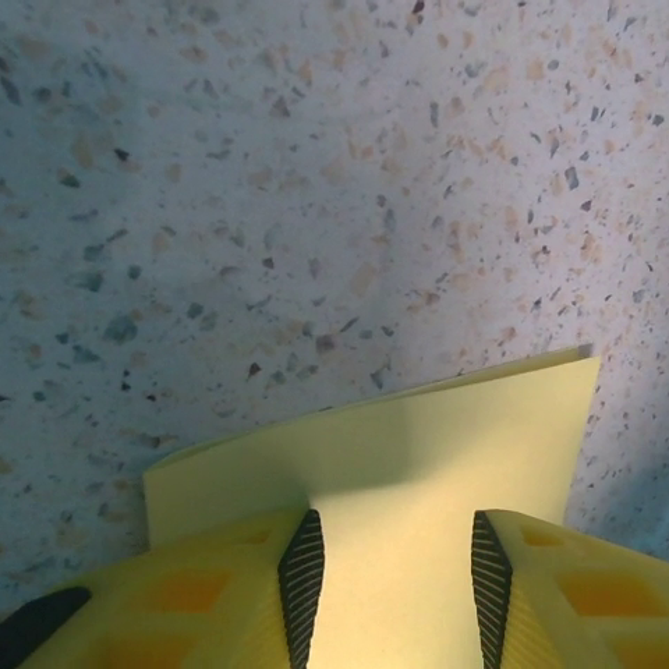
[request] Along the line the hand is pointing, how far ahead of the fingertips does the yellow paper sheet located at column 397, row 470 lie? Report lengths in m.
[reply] 0.010 metres
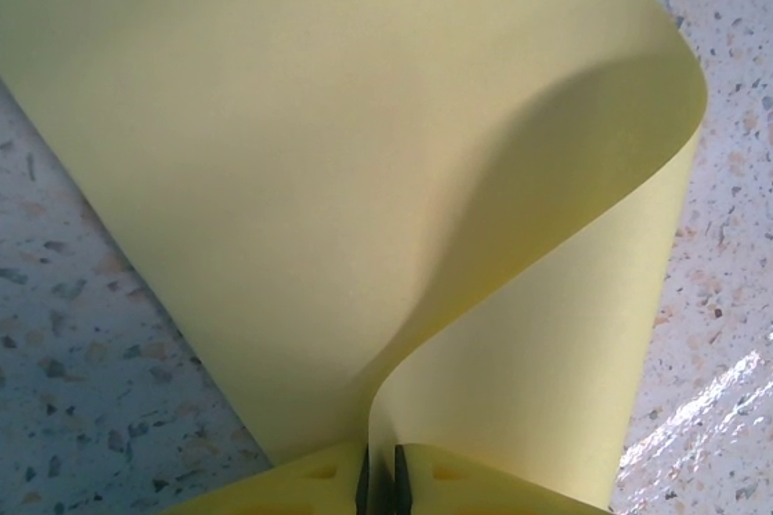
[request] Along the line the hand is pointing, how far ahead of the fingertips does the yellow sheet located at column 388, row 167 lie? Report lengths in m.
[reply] 0.018 metres
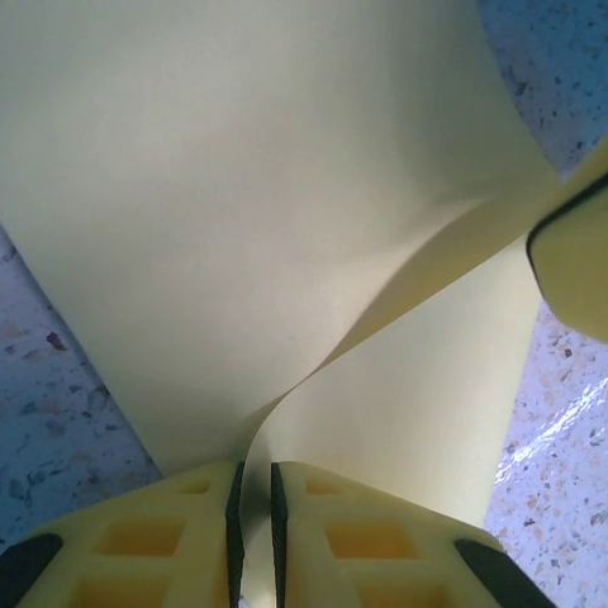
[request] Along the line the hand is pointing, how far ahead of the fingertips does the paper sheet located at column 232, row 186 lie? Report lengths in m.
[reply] 0.019 metres
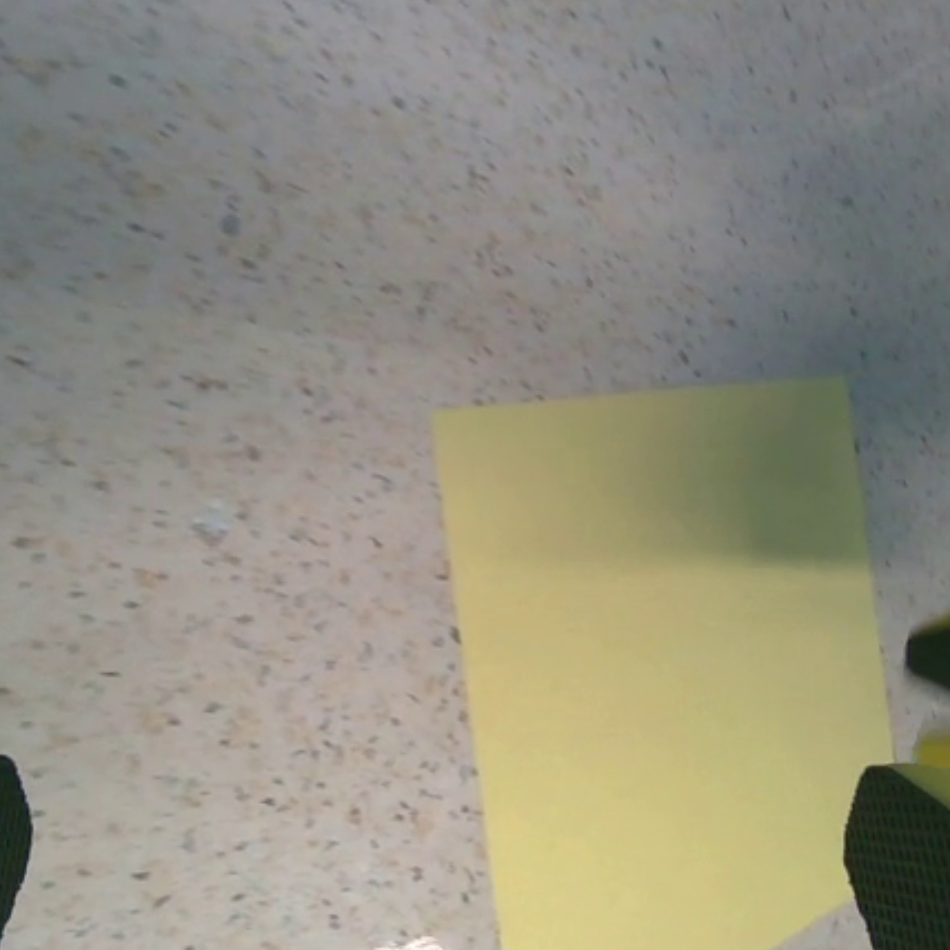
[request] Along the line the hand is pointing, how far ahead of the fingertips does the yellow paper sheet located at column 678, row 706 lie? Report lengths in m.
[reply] 0.144 metres
